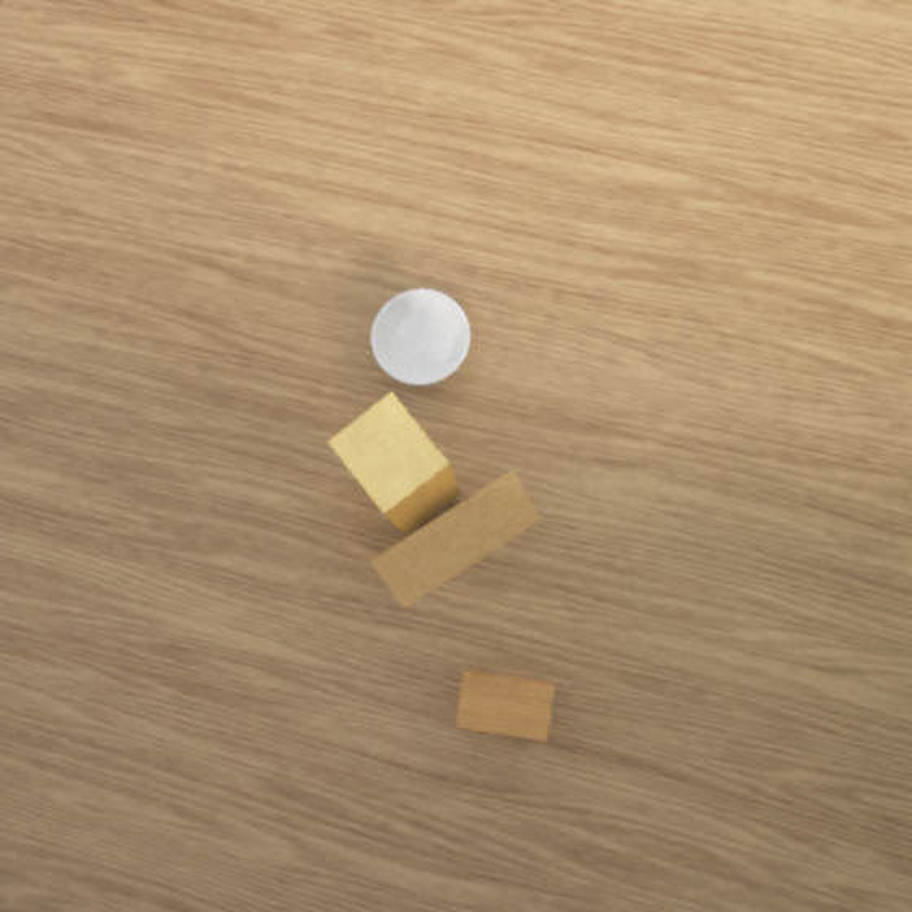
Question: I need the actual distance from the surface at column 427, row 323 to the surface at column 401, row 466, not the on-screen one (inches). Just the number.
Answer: 7.5

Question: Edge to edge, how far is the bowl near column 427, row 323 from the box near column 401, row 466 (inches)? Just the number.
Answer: 1.4

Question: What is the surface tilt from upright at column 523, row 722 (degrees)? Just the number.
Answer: 90

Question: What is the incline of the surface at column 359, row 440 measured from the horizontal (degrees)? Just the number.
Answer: 0

